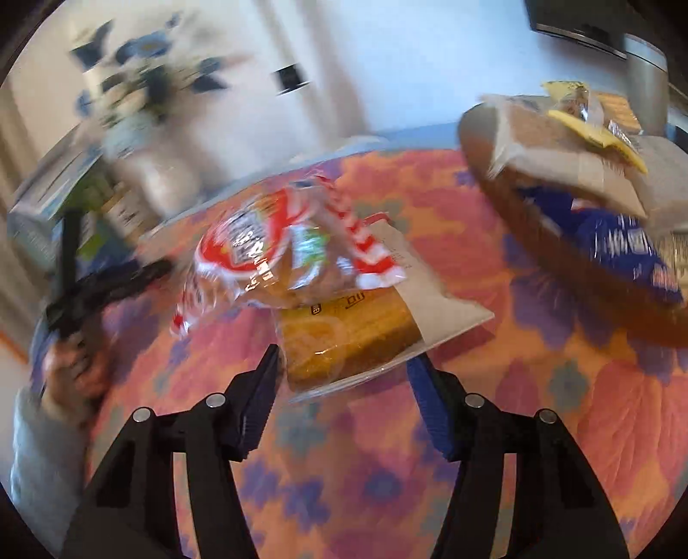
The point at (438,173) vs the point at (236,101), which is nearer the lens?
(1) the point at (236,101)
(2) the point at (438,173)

(2)

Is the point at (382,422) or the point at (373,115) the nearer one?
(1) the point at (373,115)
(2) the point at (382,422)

(2)

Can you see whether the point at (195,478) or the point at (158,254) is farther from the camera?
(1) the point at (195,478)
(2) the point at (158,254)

(2)

